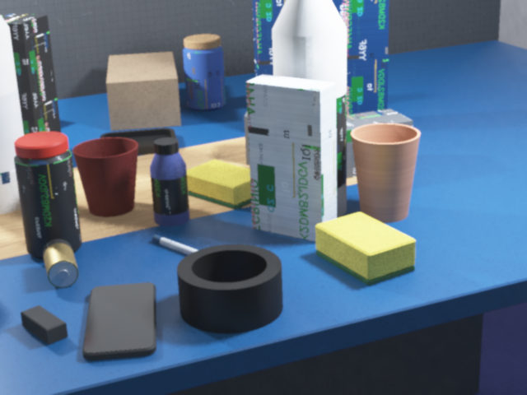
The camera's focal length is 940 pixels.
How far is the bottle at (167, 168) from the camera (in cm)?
116.4
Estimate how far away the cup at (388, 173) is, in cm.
113.8
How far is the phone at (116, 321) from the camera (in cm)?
92.7
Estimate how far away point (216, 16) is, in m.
1.820
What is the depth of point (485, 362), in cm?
257.1
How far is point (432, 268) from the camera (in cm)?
102.7
